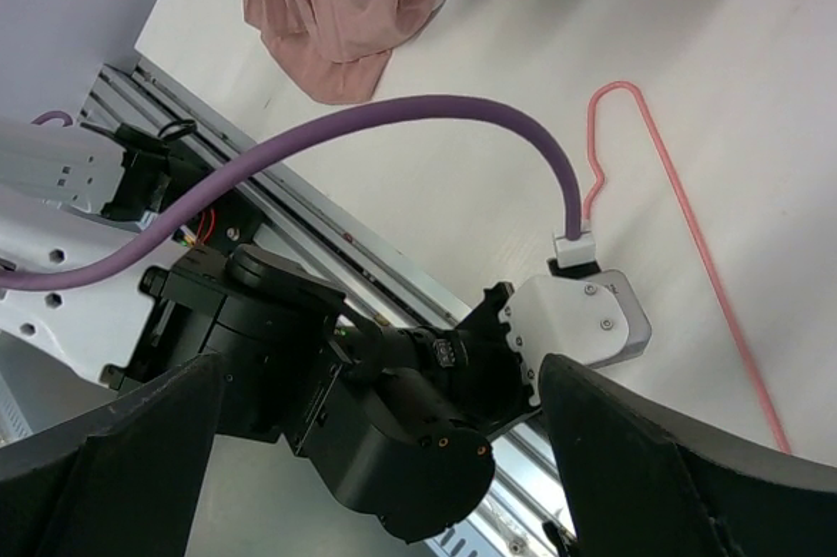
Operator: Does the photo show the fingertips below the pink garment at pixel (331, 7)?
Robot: Yes
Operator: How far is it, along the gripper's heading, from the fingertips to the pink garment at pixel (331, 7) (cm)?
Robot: 42.7 centimetres
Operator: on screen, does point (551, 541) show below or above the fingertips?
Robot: Below
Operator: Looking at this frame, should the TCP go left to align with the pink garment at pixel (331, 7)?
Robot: Yes
